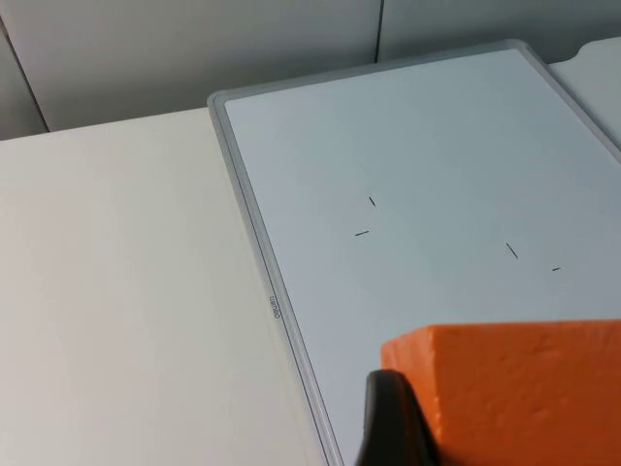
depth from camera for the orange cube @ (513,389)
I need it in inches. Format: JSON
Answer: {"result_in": 4.0}
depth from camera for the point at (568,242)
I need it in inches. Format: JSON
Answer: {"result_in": 21.2}
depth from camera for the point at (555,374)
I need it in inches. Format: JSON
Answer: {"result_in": 4.0}
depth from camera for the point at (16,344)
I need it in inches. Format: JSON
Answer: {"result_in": 18.6}
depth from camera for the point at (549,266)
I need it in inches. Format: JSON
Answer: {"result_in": 20.5}
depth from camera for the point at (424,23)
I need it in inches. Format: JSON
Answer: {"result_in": 28.0}
